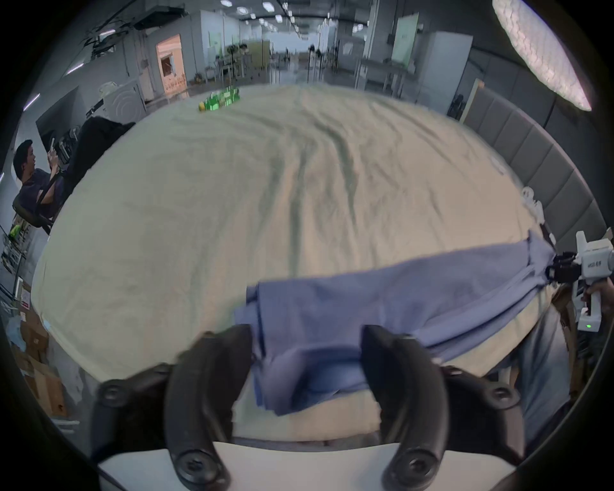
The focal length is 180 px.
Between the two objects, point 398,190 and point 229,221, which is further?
point 398,190

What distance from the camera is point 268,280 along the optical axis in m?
0.159

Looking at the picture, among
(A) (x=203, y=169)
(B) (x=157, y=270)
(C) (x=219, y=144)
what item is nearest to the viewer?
(B) (x=157, y=270)

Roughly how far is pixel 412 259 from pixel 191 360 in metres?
0.221

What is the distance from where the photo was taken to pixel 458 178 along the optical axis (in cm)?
31.6

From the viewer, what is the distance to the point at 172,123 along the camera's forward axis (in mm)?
404

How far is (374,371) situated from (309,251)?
0.132m

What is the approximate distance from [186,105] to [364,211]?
0.903 m

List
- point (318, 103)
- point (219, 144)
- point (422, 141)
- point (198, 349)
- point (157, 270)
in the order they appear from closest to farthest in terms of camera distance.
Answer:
point (198, 349) < point (157, 270) < point (219, 144) < point (422, 141) < point (318, 103)

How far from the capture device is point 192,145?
0.300 meters

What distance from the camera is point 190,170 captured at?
9.88 inches

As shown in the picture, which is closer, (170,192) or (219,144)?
(170,192)

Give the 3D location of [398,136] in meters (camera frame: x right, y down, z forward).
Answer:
(0.238, -0.288, 0.380)

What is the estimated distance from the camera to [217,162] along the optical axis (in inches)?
10.32

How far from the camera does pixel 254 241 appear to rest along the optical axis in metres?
0.191

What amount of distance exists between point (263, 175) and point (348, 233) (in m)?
0.146

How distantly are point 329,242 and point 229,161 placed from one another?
0.703 ft

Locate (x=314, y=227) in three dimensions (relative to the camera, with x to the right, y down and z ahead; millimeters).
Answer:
(9, -21, 205)

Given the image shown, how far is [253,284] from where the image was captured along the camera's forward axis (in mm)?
167

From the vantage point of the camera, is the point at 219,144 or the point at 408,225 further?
the point at 219,144

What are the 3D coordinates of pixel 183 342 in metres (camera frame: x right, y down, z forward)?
(-0.118, 0.092, 0.132)

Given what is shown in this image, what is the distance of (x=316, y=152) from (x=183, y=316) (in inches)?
11.93

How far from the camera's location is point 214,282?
0.165m
